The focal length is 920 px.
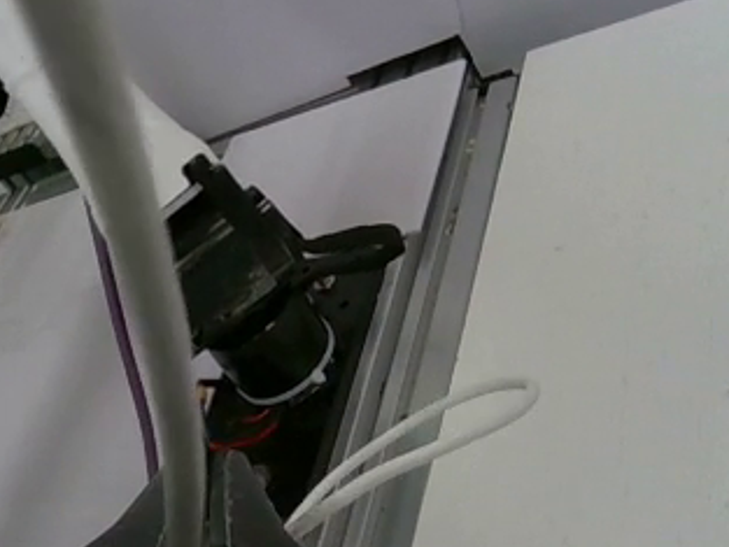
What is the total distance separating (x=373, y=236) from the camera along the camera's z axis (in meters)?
0.51

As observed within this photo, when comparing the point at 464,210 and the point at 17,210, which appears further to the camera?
the point at 17,210

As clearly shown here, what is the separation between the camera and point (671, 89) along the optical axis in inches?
22.79

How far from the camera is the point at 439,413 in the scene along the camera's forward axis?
0.47 m

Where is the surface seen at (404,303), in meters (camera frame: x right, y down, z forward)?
(0.023, 0.019, 0.559)

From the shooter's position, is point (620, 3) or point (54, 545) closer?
point (54, 545)

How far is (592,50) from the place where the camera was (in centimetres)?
65.0

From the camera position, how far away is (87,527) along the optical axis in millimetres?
536

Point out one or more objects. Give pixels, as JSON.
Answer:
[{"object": "cord", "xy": [103, 145]}]

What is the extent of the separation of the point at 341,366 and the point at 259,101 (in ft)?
1.16

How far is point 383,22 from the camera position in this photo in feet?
2.40

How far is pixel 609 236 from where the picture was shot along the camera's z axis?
0.51 metres

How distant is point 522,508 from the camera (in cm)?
40.7

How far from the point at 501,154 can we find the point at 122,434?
31.3 cm

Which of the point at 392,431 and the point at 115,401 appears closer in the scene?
the point at 392,431

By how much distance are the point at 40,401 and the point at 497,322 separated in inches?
14.46

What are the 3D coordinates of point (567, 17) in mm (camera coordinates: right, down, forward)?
(142, -181, 696)

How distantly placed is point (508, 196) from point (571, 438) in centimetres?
19.5
